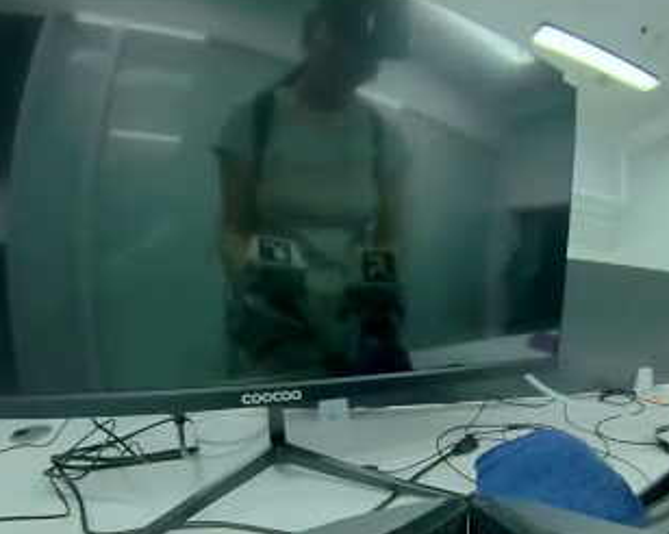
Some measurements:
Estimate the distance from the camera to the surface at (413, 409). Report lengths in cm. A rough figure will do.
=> Its depth is about 45 centimetres.
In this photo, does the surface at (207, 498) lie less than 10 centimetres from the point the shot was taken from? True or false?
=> False
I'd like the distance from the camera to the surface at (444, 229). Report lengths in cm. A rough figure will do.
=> I'd say 28 centimetres.
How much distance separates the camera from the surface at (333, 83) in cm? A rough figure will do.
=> The camera is 26 centimetres from the surface at (333, 83).
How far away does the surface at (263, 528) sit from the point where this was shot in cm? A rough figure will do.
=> Approximately 22 centimetres.
